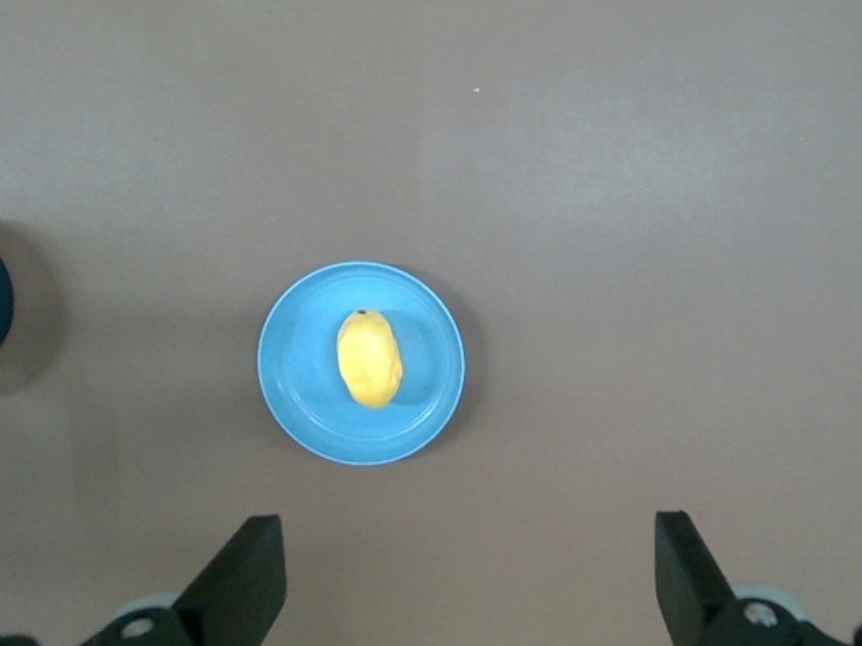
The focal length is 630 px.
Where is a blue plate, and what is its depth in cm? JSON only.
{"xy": [309, 402], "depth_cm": 62.1}
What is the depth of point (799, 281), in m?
0.61
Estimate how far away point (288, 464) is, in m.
0.63
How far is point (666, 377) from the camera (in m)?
0.62
